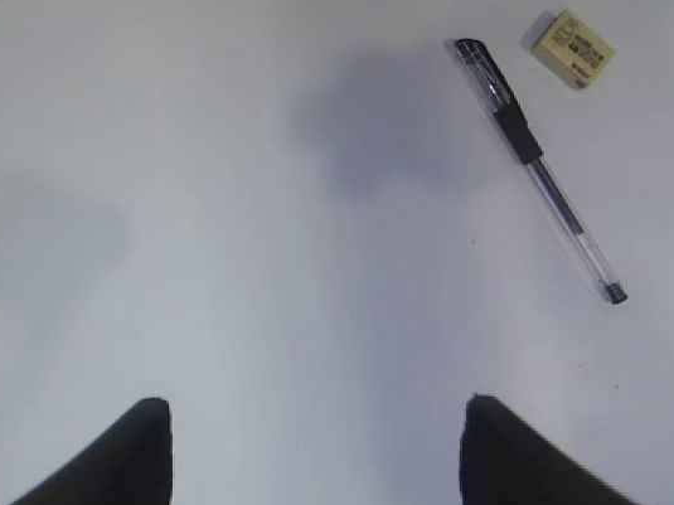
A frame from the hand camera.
Prompt: If the gripper slid straight sideways into the pen at <486, 78>, which side of the pen at <486, 78>, as the camera sees it, would take the hit, right or left?
(a) right
(b) left
Response: b

Prompt: The small yellow eraser at <571, 48> would fall on which page of a book spread, left or right, if the image is printed mirrored?
(a) left
(b) right
Response: a

